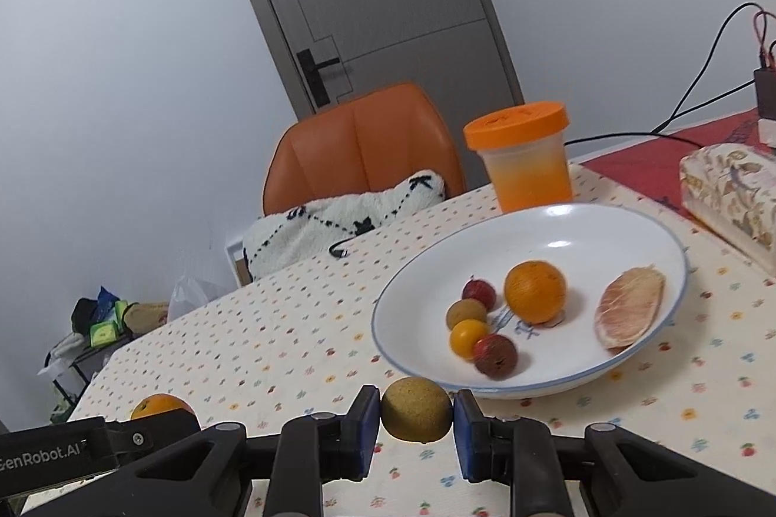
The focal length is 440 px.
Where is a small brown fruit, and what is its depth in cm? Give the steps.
Location: (414, 406)
Endpoints: (416, 377), (416, 442)
Size in pixels = 442 - 377 = 65 px
Actual size ≈ 2.0 cm
Depth = focal length · actual size / size in pixels = 440 · 2.0 / 65 = 13.5 cm
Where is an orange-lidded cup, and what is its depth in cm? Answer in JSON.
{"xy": [519, 143], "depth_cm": 35.9}
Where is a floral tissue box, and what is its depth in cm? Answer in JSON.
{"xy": [755, 199], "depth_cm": 22.2}
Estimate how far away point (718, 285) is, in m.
0.238
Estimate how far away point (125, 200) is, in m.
1.492
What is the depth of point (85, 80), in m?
1.238
